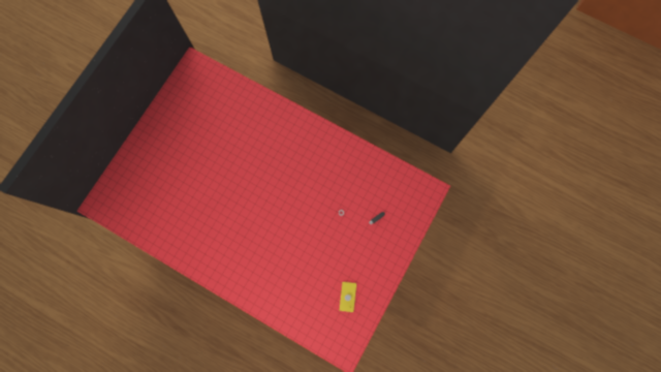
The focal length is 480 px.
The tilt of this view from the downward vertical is 13°.
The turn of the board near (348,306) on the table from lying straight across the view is 83°.
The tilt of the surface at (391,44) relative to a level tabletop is 90°.
